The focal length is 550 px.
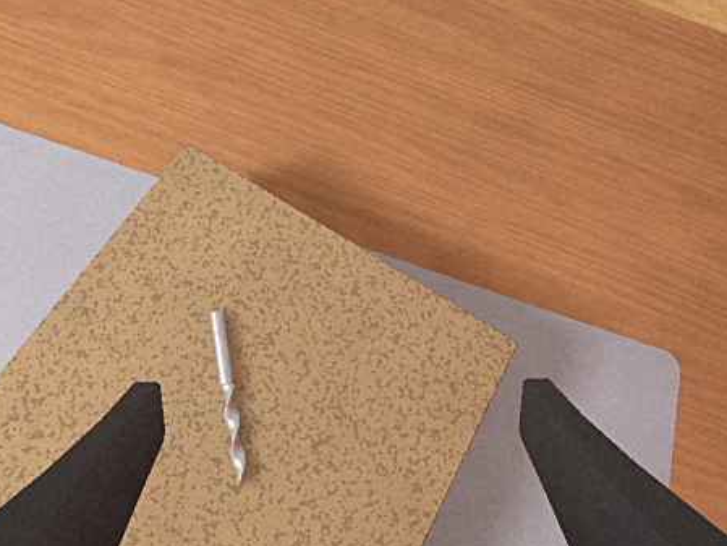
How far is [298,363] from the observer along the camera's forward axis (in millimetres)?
271

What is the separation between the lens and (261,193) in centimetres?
29.1

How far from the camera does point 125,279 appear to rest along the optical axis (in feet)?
0.88

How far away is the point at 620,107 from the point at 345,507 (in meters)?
0.35

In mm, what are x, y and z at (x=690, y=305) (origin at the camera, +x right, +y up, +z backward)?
(221, -21, -384)

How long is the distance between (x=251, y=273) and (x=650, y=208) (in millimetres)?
292

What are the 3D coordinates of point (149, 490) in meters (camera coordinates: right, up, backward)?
(-0.095, -0.096, -0.246)

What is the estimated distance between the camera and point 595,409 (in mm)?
354

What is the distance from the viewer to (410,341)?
0.28 m

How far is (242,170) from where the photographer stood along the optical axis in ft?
1.19

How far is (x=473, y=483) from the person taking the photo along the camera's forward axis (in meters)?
0.33

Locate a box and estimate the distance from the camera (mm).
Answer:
(310, 400), 267 mm

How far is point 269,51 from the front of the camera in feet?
1.28
